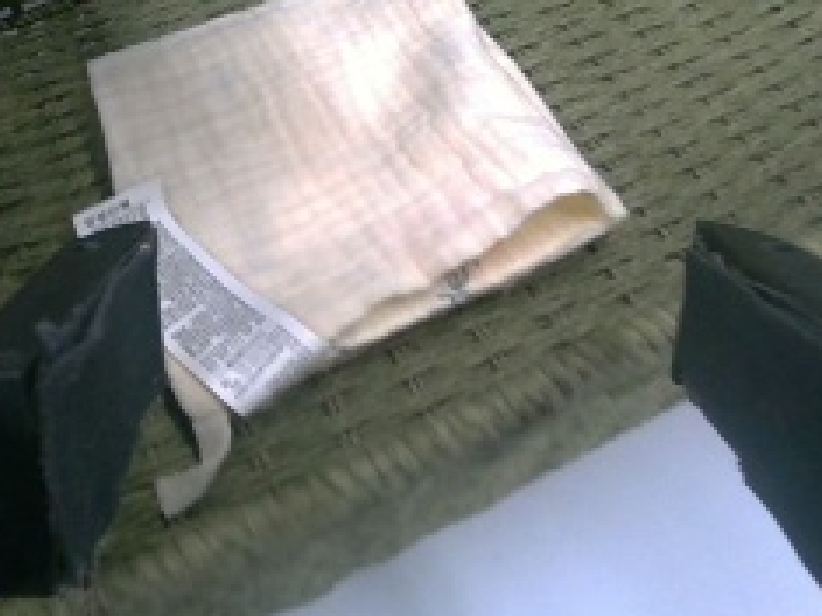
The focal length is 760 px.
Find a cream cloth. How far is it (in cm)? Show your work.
Pixel: (334, 120)
Edges: (184, 223), (520, 73)
Apparent span = √((520 - 184)² + (223 - 73)²) = 368 px
Actual span ≈ 12.6 cm
Distance from the camera = focal length · actual span / apparent span = 760 · 12.6 / 368 = 26.0 cm
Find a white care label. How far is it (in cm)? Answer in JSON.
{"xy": [246, 348], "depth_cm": 22.0}
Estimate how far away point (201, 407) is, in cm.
21.5
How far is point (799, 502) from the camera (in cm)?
7.7
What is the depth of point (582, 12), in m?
0.313
